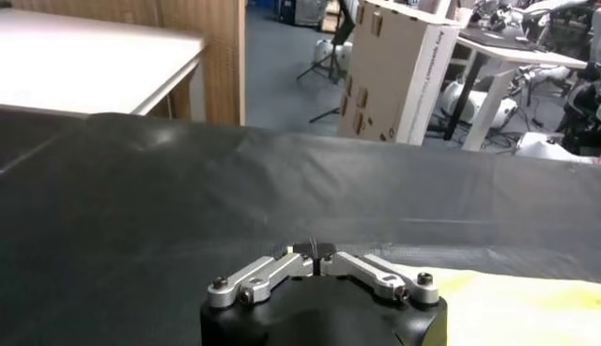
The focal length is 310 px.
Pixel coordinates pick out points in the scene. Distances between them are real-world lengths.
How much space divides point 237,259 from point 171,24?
104.5 cm

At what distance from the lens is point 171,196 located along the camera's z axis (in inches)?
11.31

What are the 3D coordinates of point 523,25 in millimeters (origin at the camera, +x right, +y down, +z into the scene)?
(1692, -1125, 2324)

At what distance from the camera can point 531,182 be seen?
0.380m

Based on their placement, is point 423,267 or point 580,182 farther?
point 580,182

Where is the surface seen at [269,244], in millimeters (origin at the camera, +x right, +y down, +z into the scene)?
(-26, 58, 254)

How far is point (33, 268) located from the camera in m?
0.211

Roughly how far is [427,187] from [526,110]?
3.624 metres

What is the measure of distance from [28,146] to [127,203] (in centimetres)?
15.7

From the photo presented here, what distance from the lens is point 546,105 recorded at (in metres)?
3.338

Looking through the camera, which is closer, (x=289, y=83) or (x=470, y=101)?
(x=470, y=101)

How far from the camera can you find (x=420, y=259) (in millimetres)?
257

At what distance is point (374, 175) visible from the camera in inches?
13.94

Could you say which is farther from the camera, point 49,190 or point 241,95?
point 241,95

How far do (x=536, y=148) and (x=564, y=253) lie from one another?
1.881 meters

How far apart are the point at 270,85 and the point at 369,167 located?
109.21 inches

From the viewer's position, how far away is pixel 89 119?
38.7 centimetres

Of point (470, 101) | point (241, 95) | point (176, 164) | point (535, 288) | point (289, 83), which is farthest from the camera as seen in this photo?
point (289, 83)

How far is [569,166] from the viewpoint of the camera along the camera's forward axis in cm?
42.8

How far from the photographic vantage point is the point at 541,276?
25.7cm

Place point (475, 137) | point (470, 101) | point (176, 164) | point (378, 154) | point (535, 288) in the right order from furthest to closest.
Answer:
point (470, 101), point (475, 137), point (378, 154), point (176, 164), point (535, 288)

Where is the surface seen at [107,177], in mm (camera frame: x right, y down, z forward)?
(-189, 3, 300)

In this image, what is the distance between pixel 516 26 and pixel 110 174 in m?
2.822
